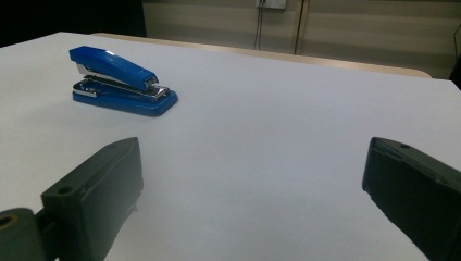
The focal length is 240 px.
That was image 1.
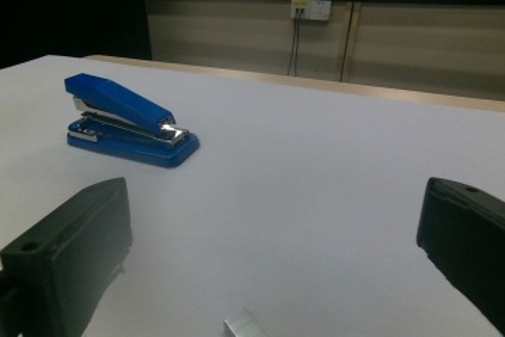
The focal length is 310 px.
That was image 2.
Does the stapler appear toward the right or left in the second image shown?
left
